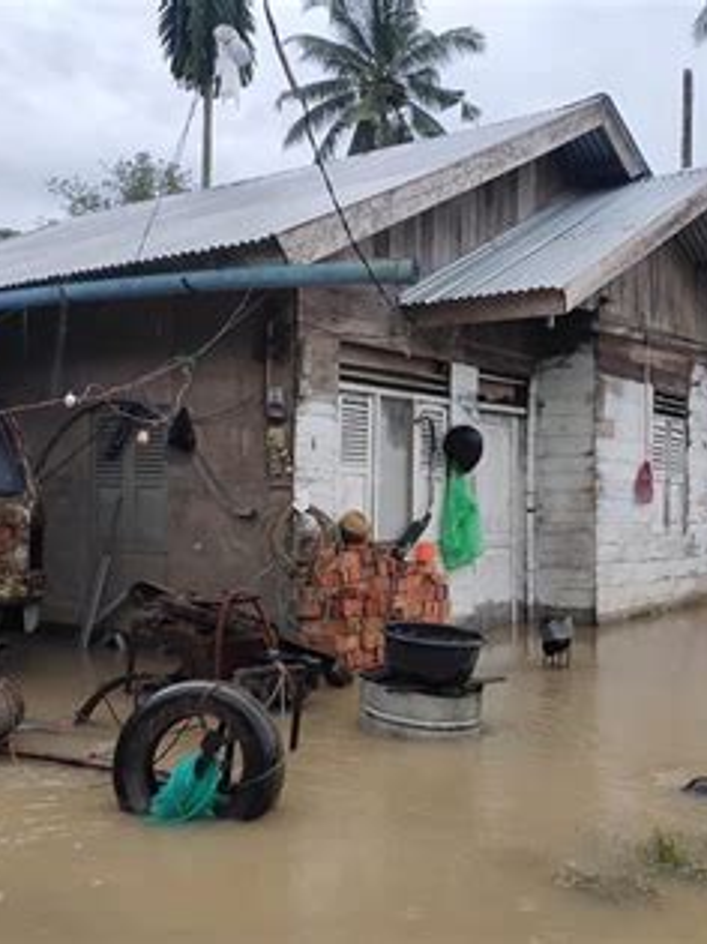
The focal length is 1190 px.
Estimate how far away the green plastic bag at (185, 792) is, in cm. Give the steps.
Opposite edges: (153, 796), (220, 796)
Actual size: about 28.8 cm
Size in pixels = 220 - 153 = 67 px
Depth = focal length * actual size / size in pixels = 1190 * 28.8 / 67 = 511.5 cm
